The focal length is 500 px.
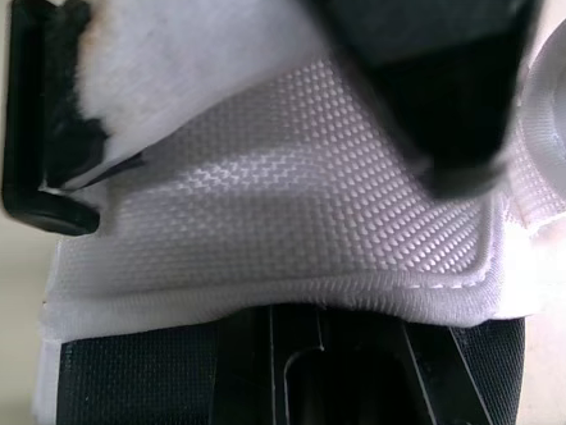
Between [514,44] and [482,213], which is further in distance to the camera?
[482,213]

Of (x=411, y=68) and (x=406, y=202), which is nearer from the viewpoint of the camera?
(x=411, y=68)

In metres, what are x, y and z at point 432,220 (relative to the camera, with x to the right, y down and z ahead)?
(0.023, 0.001, 0.077)

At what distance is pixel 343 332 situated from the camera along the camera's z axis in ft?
0.230

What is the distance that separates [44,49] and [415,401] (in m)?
0.064

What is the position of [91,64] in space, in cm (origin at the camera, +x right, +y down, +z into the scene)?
(-2.4, -1.8, 6.0)

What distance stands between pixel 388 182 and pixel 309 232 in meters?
0.016

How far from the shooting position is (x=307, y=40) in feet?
0.170

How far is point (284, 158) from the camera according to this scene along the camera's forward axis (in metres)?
0.078

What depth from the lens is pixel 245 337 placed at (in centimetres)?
7.4

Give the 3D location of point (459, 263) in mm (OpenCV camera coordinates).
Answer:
(26, 7, 74)

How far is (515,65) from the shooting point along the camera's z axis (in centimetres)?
6.1

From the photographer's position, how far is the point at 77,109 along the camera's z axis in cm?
6.4

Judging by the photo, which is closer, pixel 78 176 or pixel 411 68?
pixel 411 68

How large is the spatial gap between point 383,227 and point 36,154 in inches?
1.99

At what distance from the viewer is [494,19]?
0.059 metres

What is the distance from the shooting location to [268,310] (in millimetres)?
72

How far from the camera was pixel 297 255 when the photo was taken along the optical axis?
0.071 m

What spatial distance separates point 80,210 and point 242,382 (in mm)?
35
